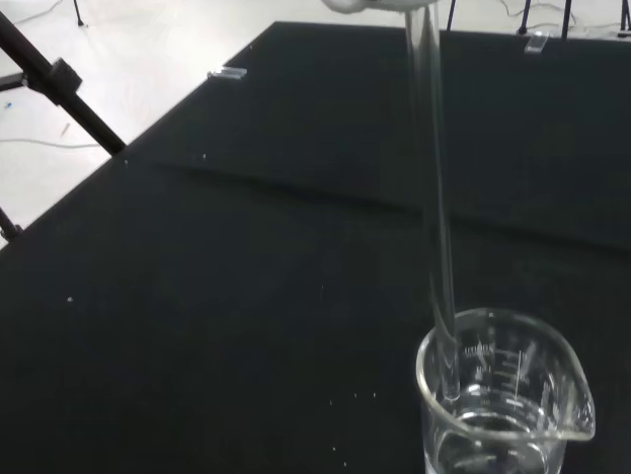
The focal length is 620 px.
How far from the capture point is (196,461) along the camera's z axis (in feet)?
1.17

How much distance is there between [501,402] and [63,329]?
1.019ft

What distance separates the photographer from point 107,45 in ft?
8.85

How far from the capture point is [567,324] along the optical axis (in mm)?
391

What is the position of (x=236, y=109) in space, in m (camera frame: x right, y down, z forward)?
(-0.085, -0.137, 0.665)

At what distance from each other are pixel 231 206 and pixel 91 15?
2.86 m

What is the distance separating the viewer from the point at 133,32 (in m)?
2.76

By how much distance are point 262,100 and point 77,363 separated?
354mm

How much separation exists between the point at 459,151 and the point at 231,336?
26.5 cm

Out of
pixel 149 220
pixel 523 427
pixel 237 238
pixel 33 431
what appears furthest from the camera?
pixel 149 220

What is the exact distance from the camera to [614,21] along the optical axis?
2.23m

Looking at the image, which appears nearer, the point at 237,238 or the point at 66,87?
the point at 237,238

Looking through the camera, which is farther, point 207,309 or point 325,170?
point 325,170

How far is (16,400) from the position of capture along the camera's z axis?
16.16 inches

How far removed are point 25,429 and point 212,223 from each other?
0.21m

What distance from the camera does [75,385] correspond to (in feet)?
1.35

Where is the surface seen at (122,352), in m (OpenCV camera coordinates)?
(-0.133, 0.080, 0.427)

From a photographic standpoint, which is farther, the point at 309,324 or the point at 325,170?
the point at 325,170

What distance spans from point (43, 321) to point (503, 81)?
0.48m

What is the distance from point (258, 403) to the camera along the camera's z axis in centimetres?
38.0

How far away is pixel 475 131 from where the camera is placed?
0.57m

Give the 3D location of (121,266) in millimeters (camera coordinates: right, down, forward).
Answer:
(-155, 24, 496)

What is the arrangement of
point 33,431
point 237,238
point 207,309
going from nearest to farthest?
1. point 33,431
2. point 207,309
3. point 237,238
